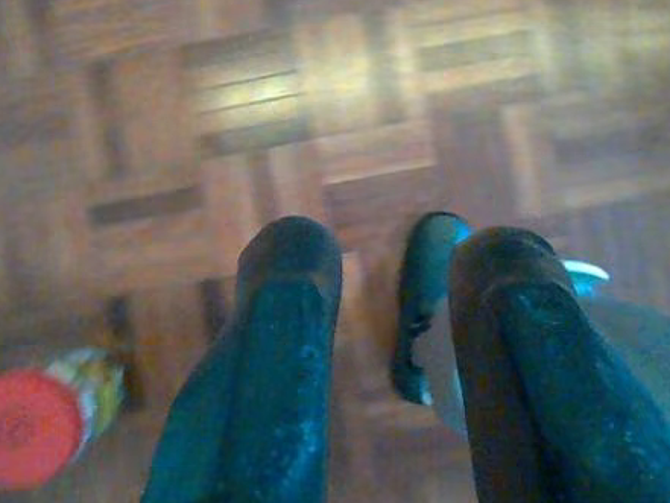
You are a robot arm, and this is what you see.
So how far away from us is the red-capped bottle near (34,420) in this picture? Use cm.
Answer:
54.1 cm
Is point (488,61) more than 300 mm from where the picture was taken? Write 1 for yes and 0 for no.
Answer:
1
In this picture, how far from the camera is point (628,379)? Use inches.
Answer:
2.5 in
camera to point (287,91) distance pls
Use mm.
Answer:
658 mm
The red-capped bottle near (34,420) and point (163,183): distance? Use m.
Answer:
0.267 m
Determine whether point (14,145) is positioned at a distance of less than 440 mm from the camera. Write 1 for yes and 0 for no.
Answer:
0
